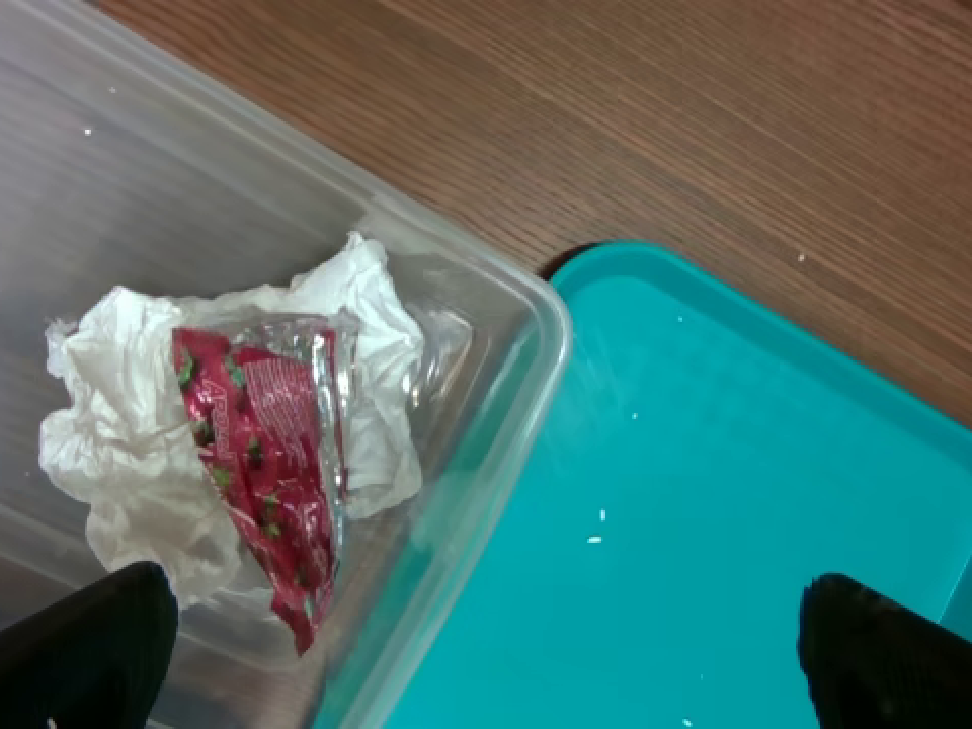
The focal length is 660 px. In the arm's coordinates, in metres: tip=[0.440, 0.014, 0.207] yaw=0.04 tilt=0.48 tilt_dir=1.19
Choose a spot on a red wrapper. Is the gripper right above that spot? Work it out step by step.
Red wrapper: pixel (260, 381)
Going straight down, the gripper lands at: (398, 438)
Offset right in the picture ≈ -0.051 m
Offset up in the picture ≈ 0.024 m
Picture right, in the arm's axes = (cos(yaw), sin(yaw)) = (cos(0.04), sin(0.04)) = (0.999, 0.040)
Picture up, in the arm's axes = (-sin(yaw), cos(yaw)) = (-0.040, 0.999)
Move = offset right * picture right + offset up * picture up = -0.051 * (0.999, 0.040) + 0.024 * (-0.040, 0.999) = (-0.052, 0.022) m
Target = tip + move = (0.440, 0.014) + (-0.052, 0.022) = (0.388, 0.036) m
Length of the move = sqrt((-0.052)^2 + 0.022^2) = 0.056 m
Lined up (within 0.02 m)? 0.056 >= 0.02, so no
